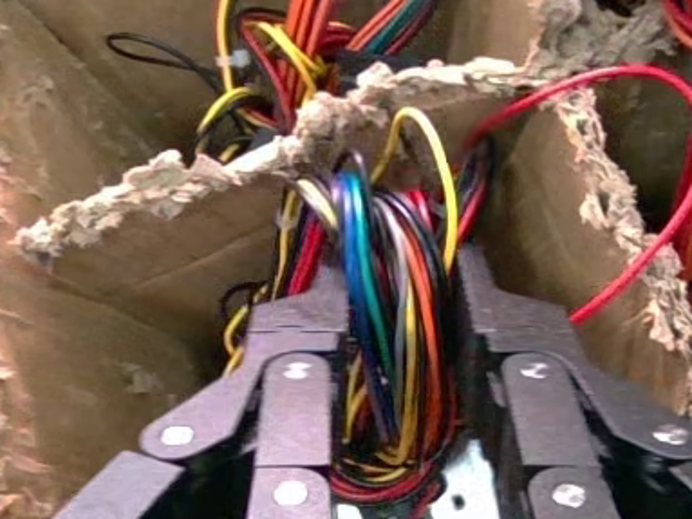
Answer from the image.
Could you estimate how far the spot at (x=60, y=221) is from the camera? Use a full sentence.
Relative to the camera, the spot at (x=60, y=221) sits at a depth of 16.1cm.

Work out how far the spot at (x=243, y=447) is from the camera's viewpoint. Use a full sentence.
In this image, the depth of the spot at (x=243, y=447) is roughly 9.9cm.

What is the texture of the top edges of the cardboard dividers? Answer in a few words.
Rough, torn and frayed

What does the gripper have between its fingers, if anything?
There is a bundle of multicoloured wires between the gripper's fingers.

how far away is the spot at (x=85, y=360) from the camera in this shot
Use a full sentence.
Relative to the camera, the spot at (x=85, y=360) sits at a depth of 18.1cm.

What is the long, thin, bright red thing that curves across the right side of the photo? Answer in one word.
Cable

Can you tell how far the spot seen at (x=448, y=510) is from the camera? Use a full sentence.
The distance from the camera to the spot seen at (x=448, y=510) comes out to 20.7cm.

